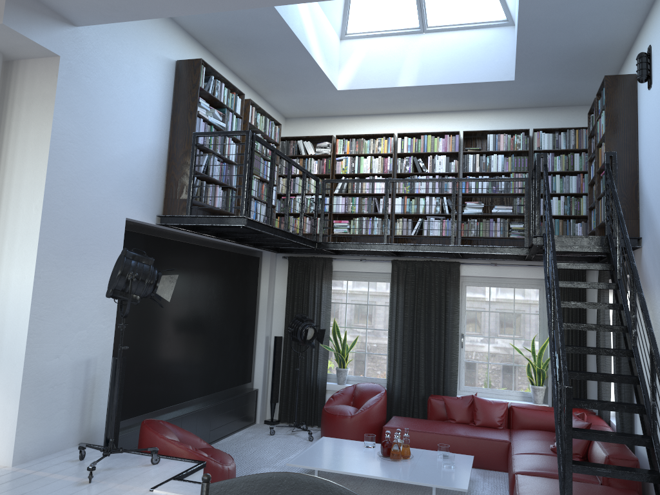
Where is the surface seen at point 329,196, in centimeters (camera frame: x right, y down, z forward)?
(-1, -36, 750)

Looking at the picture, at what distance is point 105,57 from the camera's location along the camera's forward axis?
4843mm

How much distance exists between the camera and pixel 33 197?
13.9 ft

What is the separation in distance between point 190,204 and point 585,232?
484 centimetres

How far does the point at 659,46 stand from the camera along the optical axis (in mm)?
4807

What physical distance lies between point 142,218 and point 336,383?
401cm

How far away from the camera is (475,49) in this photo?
7083mm

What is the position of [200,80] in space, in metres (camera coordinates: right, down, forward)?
(-1.31, -1.46, 5.77)

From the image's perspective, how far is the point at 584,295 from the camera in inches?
284

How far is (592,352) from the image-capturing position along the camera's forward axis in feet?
14.3

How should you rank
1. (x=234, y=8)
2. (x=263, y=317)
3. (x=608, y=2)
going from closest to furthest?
(x=234, y=8), (x=608, y=2), (x=263, y=317)

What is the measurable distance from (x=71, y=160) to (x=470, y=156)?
5.10m

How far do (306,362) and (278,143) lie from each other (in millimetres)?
3119

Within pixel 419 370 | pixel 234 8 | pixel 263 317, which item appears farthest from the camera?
pixel 263 317

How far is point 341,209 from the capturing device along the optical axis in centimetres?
812

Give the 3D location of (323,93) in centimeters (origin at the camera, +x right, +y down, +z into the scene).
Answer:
(-8, -176, 770)

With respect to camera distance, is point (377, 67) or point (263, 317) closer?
point (377, 67)

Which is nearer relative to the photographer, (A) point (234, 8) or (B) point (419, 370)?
(A) point (234, 8)

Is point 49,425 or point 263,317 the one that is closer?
point 49,425

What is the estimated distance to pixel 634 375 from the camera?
4250 mm

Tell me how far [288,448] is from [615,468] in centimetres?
411

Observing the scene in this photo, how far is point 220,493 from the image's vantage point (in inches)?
44.1

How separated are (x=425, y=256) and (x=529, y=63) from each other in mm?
2838
